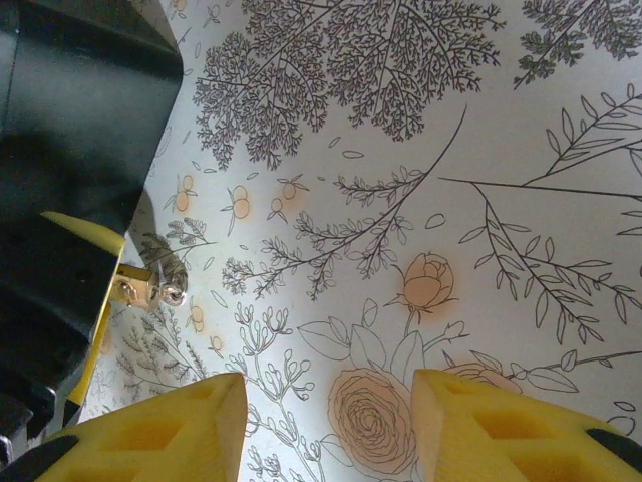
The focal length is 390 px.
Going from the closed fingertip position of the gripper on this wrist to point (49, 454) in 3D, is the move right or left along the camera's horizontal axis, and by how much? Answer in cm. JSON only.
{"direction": "left", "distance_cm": 4.4}

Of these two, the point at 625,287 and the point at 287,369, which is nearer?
the point at 625,287

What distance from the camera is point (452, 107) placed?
4.65 inches

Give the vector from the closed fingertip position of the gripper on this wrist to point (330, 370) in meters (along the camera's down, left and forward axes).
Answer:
(0.015, -0.001, 0.059)

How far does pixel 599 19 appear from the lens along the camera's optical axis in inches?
3.74

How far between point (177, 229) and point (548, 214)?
0.18 m

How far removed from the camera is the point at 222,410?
7.4cm

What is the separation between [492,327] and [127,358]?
234 mm

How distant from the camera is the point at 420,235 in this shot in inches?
4.99

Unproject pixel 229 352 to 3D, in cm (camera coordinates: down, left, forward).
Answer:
(5.5, 4.6, 19.1)

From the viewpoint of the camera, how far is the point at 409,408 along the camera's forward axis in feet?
0.43

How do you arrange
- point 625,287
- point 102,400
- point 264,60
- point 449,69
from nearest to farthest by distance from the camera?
point 625,287 → point 449,69 → point 264,60 → point 102,400

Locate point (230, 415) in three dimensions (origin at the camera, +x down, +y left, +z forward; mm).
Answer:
(36, 19, 80)

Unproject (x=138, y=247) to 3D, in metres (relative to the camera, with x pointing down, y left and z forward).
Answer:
(0.004, 0.113, 0.239)

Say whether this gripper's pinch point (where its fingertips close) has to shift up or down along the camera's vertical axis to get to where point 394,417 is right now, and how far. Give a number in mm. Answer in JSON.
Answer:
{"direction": "down", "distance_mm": 26}

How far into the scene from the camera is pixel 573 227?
0.10 metres

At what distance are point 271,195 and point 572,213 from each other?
11.0 centimetres

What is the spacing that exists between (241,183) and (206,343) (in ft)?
0.28

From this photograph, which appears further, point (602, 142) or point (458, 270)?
point (458, 270)

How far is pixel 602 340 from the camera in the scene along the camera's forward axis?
0.10 meters

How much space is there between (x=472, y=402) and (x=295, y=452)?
119 mm

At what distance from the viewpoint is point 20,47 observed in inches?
5.45

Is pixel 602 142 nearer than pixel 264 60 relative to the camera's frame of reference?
Yes

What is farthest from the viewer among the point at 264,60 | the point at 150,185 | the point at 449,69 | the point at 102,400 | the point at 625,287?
the point at 102,400

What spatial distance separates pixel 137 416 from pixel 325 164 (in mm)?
105

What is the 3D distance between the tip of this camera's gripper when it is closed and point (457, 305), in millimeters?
51

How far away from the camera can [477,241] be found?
116 millimetres
